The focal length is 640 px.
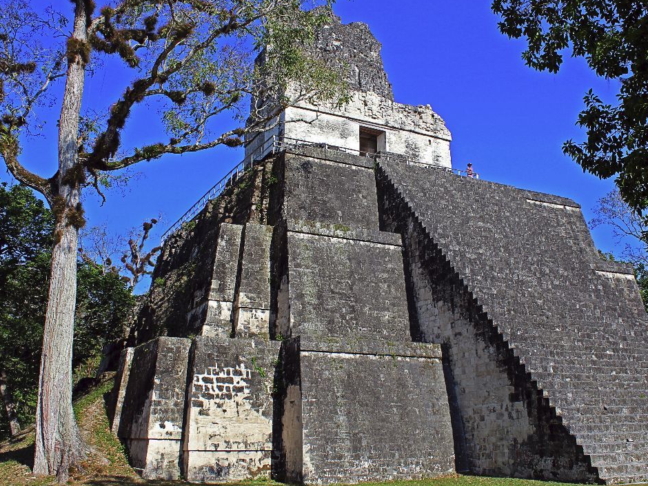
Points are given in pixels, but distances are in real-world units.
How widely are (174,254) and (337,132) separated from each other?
249 inches

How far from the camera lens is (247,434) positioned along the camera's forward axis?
36.6 ft

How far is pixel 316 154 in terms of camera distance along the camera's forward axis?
1584cm

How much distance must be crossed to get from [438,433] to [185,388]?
4524mm

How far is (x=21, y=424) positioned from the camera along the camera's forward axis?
20.3 meters

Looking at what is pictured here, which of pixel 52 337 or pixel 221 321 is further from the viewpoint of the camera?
pixel 221 321

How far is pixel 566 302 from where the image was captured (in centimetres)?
1301

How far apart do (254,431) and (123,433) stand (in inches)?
113

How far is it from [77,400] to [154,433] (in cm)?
467

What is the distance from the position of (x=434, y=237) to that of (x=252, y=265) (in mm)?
3882

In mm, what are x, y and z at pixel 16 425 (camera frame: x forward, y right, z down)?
(18276, -8467, 5033)

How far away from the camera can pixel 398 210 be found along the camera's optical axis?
14934 millimetres

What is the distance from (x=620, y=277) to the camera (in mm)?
15154

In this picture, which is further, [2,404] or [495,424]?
[2,404]

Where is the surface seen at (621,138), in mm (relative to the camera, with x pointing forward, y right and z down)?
(6323, 3028, -1067)

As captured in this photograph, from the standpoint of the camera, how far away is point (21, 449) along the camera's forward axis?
485 inches

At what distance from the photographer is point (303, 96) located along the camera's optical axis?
51.0ft

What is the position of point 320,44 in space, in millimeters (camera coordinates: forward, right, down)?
(19744, -109, -6156)

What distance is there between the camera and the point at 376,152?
19655 millimetres

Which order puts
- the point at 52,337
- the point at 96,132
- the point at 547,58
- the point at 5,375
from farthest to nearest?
the point at 5,375
the point at 96,132
the point at 52,337
the point at 547,58

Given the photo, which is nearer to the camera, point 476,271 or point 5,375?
point 476,271

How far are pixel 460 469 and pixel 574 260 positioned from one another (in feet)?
20.5

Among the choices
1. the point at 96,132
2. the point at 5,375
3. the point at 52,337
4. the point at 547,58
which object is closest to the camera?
the point at 547,58
